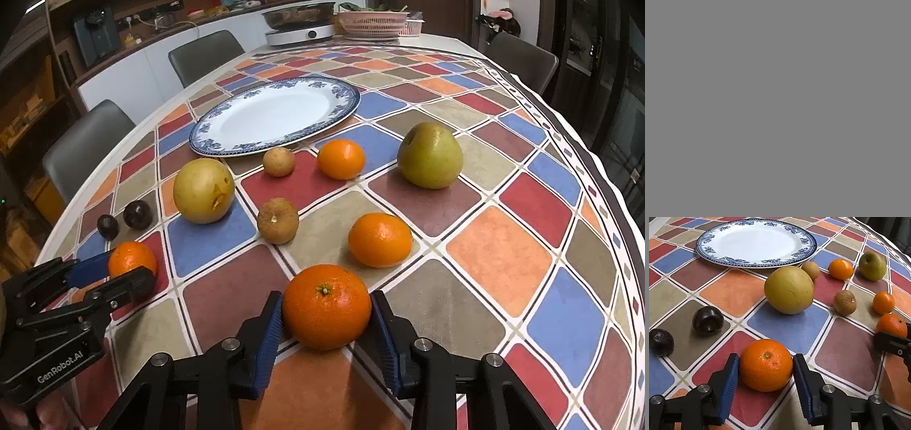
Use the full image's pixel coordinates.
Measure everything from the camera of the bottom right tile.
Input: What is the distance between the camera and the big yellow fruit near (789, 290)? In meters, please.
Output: ~0.145 meters
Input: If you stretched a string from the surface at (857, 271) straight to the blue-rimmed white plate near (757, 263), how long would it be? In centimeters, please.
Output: ~17.4 centimeters
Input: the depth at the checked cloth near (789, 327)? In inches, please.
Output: ~6.5 inches
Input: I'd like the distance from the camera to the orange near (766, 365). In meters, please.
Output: ~0.100 meters
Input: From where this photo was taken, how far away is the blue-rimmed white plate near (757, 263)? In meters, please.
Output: ~0.208 meters
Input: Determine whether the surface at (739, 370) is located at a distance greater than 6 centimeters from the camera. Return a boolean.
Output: true
